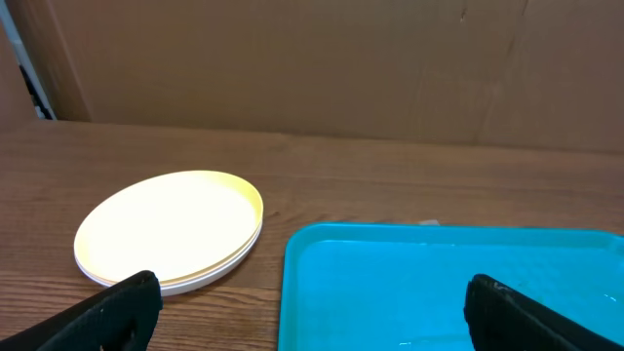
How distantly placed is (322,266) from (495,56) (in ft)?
1.58

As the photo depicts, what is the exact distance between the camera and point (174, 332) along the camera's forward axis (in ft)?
0.83

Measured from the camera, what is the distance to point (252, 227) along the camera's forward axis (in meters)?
0.35

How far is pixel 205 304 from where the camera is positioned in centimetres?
27.9

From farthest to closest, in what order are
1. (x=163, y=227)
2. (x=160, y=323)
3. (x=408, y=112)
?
(x=408, y=112)
(x=163, y=227)
(x=160, y=323)

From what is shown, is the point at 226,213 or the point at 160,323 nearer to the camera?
the point at 160,323

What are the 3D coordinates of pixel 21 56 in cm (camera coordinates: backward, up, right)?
(-60.4, 23.2, -56.2)

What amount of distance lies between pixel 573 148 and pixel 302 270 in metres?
0.64

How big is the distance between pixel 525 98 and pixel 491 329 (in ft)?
2.08

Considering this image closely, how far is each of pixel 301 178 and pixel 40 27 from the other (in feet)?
1.82

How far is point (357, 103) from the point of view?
0.60 meters

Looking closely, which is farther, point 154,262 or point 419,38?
point 419,38

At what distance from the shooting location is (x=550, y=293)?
307 millimetres

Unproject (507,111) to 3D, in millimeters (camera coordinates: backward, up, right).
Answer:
(-596, 123, 367)

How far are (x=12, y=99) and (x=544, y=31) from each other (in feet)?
3.11

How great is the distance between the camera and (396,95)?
58.5 cm

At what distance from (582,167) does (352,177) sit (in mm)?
439

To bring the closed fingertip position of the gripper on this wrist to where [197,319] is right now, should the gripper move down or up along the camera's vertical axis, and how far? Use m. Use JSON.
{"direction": "down", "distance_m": 0.087}

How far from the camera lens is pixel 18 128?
0.58m

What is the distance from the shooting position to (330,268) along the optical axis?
321 millimetres

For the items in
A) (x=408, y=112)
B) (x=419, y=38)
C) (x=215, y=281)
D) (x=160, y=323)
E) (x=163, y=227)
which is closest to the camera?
(x=160, y=323)

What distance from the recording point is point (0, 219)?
1.177 feet

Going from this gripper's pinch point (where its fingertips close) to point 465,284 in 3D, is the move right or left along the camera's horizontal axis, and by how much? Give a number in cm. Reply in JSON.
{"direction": "right", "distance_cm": 15.2}

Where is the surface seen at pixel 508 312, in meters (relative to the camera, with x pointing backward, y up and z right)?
(-0.075, -0.033, 0.047)

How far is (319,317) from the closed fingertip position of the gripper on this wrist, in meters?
0.20

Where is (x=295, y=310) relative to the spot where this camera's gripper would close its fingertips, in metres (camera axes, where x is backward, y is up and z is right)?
(-0.181, -0.083, -0.015)

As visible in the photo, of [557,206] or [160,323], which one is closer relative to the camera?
[160,323]
